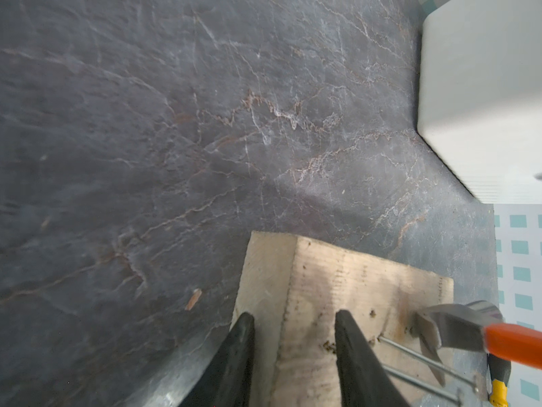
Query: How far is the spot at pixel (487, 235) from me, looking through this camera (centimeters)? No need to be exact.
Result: 46 cm
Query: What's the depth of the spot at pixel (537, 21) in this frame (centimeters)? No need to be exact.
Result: 17 cm
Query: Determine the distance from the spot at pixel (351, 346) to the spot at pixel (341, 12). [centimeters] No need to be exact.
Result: 22 cm
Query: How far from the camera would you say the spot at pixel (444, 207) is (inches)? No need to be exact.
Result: 12 in
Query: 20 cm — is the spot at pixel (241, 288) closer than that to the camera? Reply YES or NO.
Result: YES
